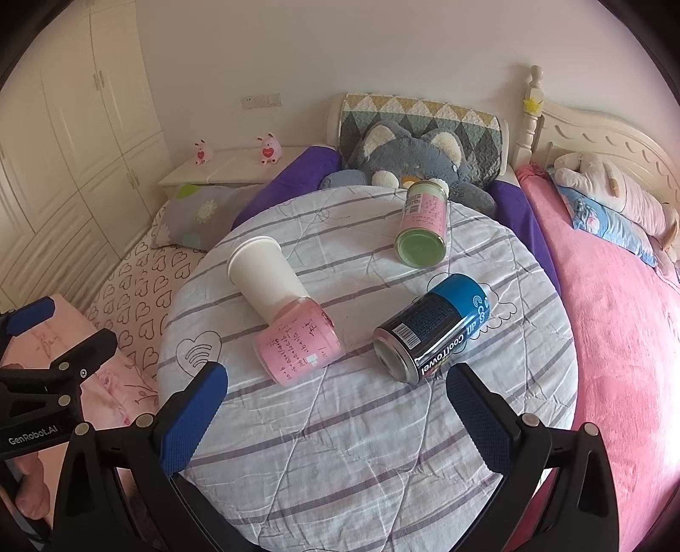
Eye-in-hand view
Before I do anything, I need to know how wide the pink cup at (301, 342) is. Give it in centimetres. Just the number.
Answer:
6.8
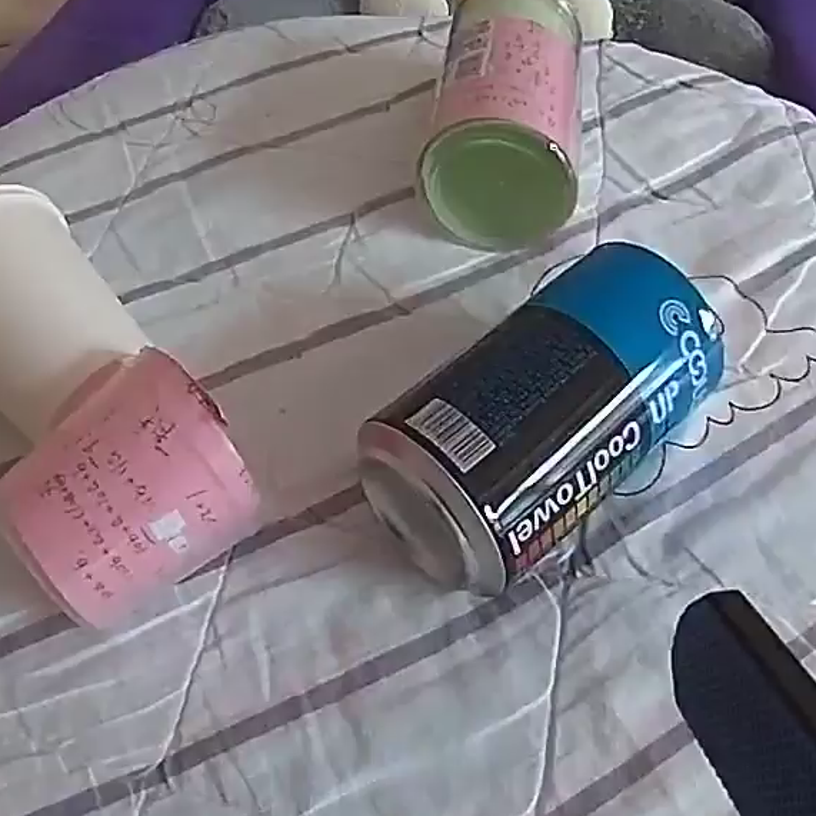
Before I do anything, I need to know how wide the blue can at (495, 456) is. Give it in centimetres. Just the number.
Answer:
5.8
